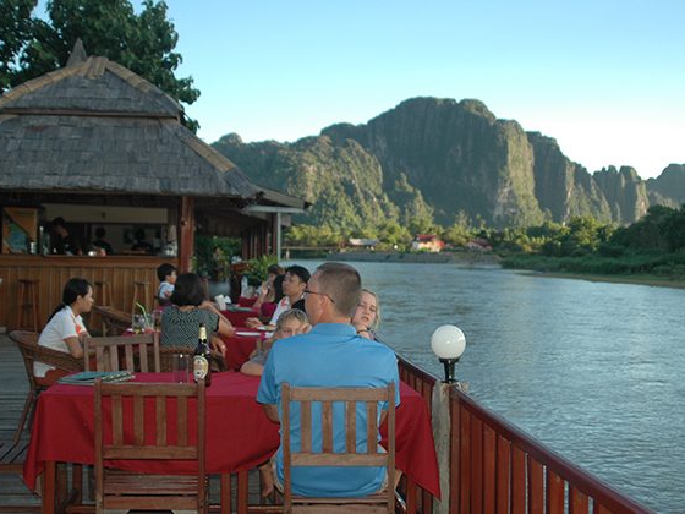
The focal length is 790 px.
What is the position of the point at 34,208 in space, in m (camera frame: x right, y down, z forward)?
(-4.87, -0.76, 12.53)

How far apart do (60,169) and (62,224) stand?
2337 millimetres

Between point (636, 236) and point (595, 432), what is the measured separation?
72.8 m

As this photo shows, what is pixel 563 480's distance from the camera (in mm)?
2405

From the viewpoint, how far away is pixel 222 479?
3553 millimetres

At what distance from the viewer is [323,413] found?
2739 mm

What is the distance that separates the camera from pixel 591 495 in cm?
211

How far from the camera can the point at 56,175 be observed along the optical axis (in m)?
11.4

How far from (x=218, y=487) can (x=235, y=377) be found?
1057 mm

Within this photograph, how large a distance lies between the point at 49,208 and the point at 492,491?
14.7m

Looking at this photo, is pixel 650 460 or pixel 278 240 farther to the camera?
pixel 278 240

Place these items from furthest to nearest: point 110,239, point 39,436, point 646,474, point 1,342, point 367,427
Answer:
point 110,239 > point 1,342 > point 646,474 > point 39,436 > point 367,427

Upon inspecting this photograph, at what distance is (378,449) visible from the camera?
9.51ft

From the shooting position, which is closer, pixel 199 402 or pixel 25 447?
pixel 199 402

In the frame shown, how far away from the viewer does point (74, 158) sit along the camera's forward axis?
461 inches

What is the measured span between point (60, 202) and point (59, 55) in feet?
26.5

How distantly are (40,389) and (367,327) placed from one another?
6.88 feet

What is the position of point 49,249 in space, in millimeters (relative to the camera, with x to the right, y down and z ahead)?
(-4869, -132, 13155)

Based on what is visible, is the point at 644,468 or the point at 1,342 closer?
the point at 644,468

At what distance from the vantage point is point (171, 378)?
3.81 metres

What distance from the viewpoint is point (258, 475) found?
492 cm

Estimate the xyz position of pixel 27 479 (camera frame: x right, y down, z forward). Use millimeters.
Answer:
(-1310, 923, 3292)

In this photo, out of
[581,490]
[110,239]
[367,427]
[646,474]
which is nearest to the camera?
[581,490]
